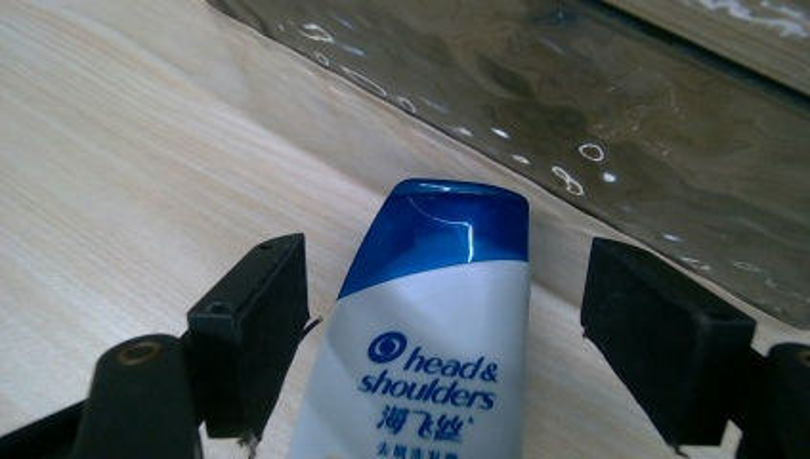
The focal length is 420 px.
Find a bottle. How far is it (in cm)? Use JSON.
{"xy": [415, 394], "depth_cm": 9.8}
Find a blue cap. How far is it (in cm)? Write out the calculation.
Location: (447, 224)
Opposite edges: (363, 241), (526, 209)
Span in the image = √((526 - 363)² + (241 - 209)²) = 166 px
Actual span ≈ 4.7 cm
Depth = focal length × actual span / span in the image = 420 × 4.7 / 166 = 11.9 cm
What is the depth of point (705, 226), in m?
0.116
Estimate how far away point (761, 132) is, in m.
0.082
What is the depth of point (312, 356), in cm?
13.5
